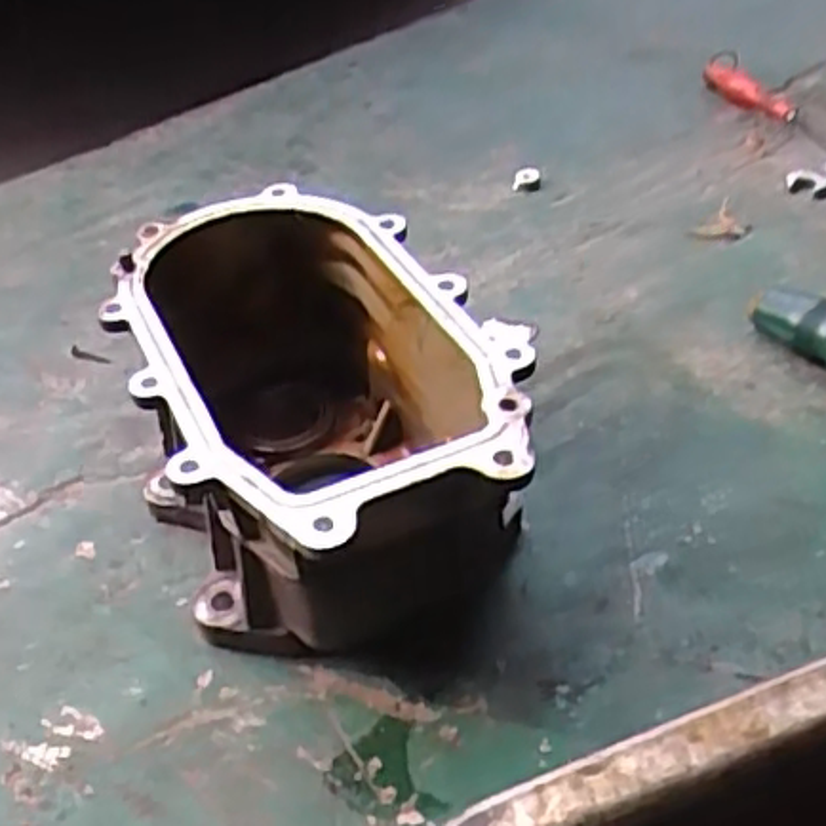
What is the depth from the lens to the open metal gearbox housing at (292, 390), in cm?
56.3
